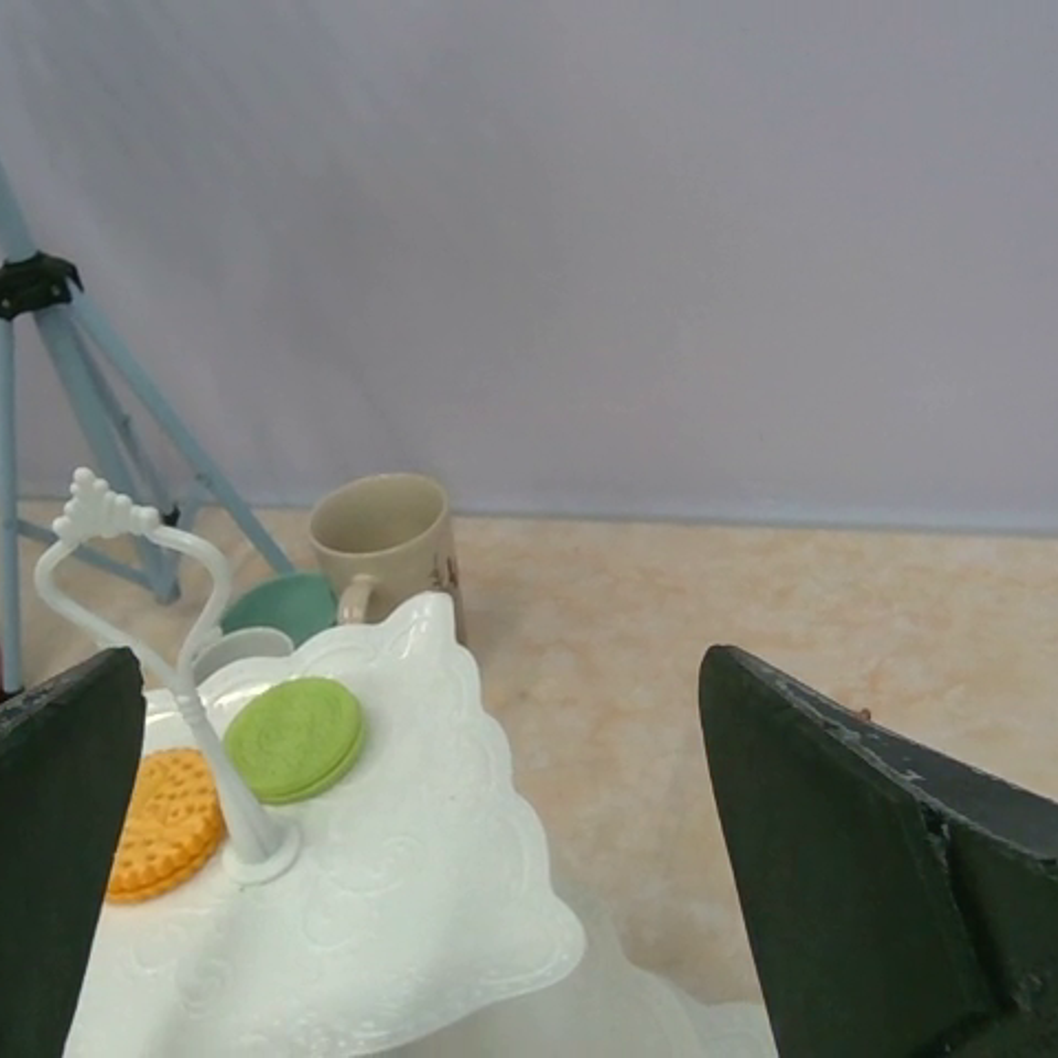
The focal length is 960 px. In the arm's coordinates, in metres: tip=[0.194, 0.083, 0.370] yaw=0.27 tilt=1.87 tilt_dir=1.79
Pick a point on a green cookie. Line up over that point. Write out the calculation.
Green cookie: at (298, 728)
Spot straight below the gripper: (505, 1019)
Offset right in the image ≈ -0.058 m
Offset up in the image ≈ 0.099 m
Image right, in the arm's axes = (cos(yaw), sin(yaw)) = (cos(0.27), sin(0.27)) = (0.964, 0.267)
Image up, in the arm's axes = (-sin(yaw), cos(yaw)) = (-0.267, 0.964)
Move = offset right * image right + offset up * image up = -0.058 * (0.964, 0.267) + 0.099 * (-0.267, 0.964) = (-0.082, 0.080) m
Goal = tip + move = (0.194, 0.083) + (-0.082, 0.080) = (0.112, 0.163) m
Distance to move = sqrt((-0.082)^2 + 0.080^2) = 0.115 m
Already lined up (within 0.02 m)? 0.115 >= 0.02, so no
